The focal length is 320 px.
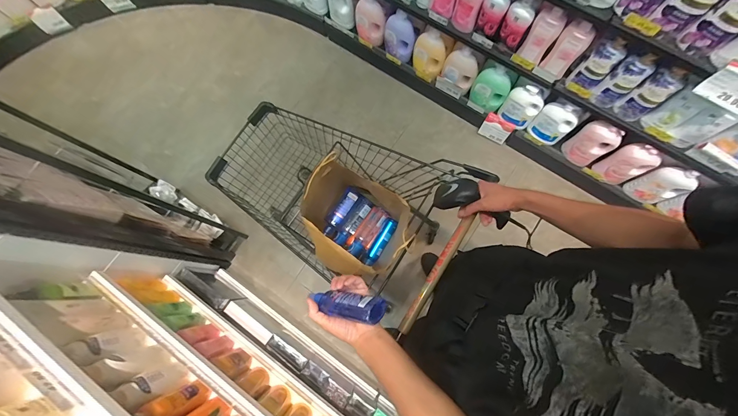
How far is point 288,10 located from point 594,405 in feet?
8.092

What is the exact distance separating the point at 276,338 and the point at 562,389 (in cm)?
124.8

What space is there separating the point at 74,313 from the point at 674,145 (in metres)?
2.100

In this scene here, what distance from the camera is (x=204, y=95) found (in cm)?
216.3

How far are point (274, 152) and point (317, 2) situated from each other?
1190 mm

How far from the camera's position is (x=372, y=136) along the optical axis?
6.347 feet

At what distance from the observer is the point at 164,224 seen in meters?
1.261

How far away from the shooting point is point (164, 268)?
130.3cm

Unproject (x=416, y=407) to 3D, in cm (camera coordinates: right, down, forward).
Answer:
(7.2, 30.0, 48.0)

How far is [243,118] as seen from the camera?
2.208 meters

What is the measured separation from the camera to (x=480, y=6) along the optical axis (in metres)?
1.309

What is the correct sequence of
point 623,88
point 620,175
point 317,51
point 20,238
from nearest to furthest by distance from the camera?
point 20,238 → point 623,88 → point 620,175 → point 317,51

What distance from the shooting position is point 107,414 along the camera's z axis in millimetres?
530

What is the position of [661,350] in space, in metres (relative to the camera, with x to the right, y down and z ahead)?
(0.215, 0.105, 0.234)

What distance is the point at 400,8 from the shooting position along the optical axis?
5.308 feet

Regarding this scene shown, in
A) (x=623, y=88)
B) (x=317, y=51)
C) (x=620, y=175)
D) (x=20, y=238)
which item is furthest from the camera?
(x=317, y=51)

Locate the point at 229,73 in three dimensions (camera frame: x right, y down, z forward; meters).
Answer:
(-0.951, -0.916, 2.169)

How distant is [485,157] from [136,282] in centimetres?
183.2

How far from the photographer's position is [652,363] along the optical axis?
9.27 inches

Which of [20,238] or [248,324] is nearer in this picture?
[20,238]

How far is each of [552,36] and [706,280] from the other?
50.45 inches

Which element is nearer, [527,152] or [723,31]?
[723,31]
